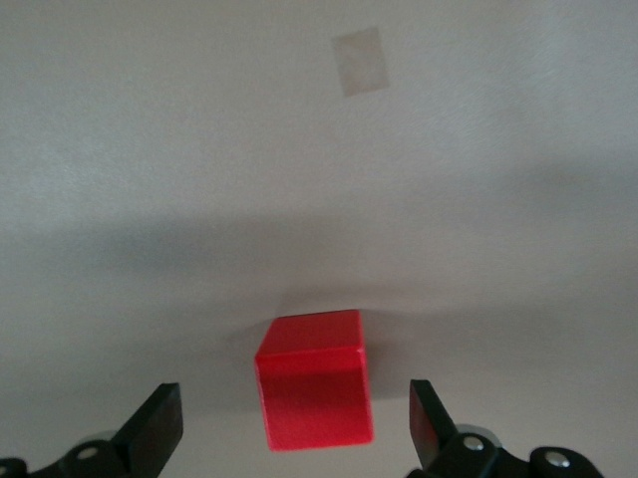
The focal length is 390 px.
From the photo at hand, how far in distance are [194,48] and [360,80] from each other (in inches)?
3.28

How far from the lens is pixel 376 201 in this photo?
0.20 m

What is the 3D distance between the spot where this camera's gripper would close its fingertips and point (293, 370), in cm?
0.8

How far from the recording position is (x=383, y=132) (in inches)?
7.62

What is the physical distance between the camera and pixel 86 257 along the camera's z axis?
0.21 m

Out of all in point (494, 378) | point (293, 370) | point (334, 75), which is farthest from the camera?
point (494, 378)

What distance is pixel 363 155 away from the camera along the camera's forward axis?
19.6 cm

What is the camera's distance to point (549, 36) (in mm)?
184

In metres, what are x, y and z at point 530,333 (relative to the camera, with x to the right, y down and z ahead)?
(0.113, 0.049, 0.209)

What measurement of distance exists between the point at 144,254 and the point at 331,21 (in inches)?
6.04

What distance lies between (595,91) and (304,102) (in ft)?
0.47

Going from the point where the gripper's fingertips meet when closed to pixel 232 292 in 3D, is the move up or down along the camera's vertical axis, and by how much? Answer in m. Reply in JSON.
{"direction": "up", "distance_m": 0.036}

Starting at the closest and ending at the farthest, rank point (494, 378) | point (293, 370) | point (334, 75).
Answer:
point (293, 370), point (334, 75), point (494, 378)

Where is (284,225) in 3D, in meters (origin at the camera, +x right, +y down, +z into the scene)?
(-0.020, -0.009, 0.203)

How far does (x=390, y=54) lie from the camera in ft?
0.61

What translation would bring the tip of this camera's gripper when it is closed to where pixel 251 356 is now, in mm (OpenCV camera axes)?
(-29, 1, 52)

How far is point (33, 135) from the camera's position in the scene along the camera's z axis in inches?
7.86

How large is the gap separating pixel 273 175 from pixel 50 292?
0.14 m

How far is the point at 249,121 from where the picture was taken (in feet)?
0.64

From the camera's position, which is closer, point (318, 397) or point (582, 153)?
point (318, 397)

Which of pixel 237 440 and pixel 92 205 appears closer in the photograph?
pixel 92 205

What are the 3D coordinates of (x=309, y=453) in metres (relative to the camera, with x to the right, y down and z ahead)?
(-0.007, 0.123, 0.225)

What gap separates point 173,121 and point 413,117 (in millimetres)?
121

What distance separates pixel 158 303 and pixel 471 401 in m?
0.18

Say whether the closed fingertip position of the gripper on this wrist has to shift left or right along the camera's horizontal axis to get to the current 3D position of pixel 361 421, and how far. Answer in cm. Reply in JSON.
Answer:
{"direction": "right", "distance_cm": 2.7}

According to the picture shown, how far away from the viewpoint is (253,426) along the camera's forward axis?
0.734ft

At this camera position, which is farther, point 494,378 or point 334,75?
point 494,378
